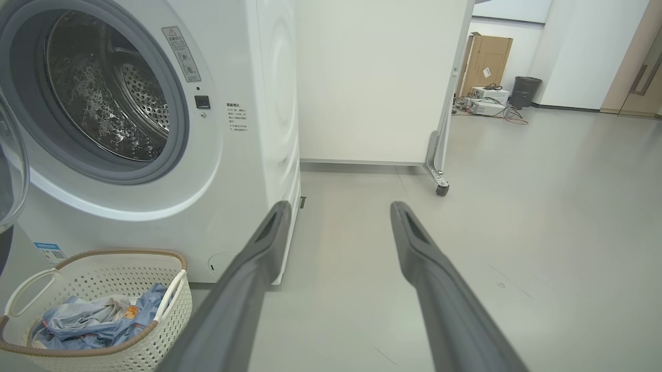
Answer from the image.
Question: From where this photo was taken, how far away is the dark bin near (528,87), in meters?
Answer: 2.491 m.

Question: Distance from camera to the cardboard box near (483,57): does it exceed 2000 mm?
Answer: Yes.

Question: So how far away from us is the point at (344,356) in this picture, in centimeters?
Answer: 51.0 cm.

